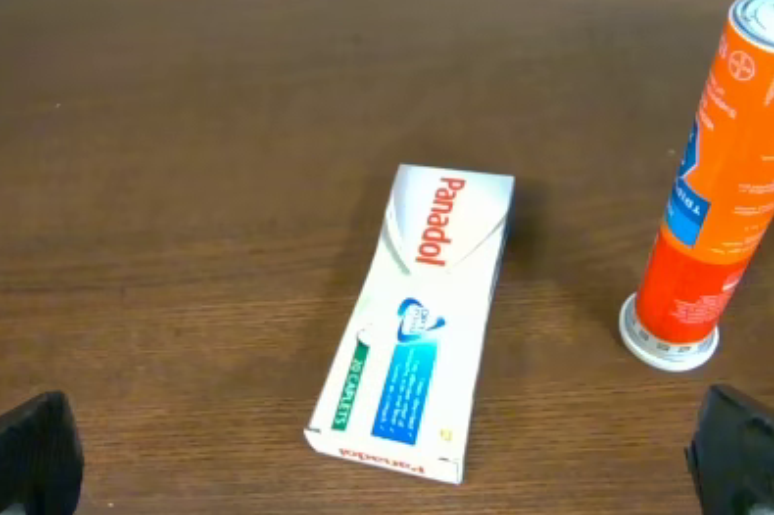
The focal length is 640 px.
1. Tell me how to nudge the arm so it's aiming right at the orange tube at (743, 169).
8.9 centimeters right, then 0.9 centimeters up
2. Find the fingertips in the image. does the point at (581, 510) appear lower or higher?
lower
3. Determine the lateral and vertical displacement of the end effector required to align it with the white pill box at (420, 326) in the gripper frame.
1.1 centimeters right, then 6.4 centimeters down
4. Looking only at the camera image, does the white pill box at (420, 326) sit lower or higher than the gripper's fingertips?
higher
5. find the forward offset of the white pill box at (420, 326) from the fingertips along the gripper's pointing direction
10.8 centimeters
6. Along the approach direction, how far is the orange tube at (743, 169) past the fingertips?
7.5 centimeters
